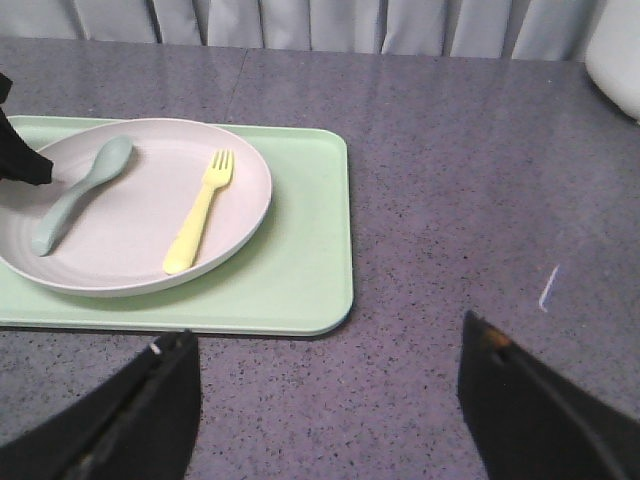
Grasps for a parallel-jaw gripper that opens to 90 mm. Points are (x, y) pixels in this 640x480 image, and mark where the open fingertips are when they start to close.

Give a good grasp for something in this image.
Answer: [[330, 207], [360, 206]]

